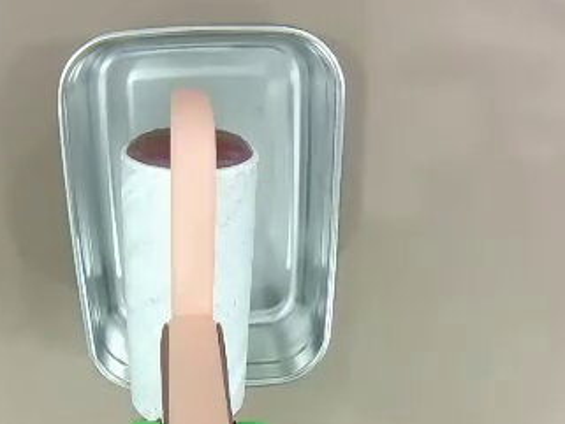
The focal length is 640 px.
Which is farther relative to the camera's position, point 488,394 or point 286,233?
point 488,394

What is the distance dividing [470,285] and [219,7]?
0.228 m

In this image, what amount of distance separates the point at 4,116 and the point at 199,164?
0.204 metres

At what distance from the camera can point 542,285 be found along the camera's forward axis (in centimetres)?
40.6

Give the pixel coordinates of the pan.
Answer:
(301, 190)

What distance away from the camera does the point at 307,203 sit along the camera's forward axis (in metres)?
0.349

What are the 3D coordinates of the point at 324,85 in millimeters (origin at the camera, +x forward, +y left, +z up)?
(298, -20, 60)

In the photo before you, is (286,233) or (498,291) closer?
(286,233)

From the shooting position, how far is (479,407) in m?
0.435

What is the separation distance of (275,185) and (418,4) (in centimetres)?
12.9

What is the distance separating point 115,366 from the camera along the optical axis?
0.324 meters

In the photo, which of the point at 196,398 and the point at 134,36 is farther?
the point at 134,36

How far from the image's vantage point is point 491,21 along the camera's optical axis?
34.3 cm

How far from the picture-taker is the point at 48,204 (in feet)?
1.116

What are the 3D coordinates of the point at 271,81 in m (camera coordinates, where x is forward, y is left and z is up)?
(0.334, 0.005, 0.069)

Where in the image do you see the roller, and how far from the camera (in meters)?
(187,250), 0.167 meters

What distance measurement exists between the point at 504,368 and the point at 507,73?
20.4 centimetres

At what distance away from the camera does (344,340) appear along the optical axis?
1.306ft

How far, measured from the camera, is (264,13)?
0.325 m
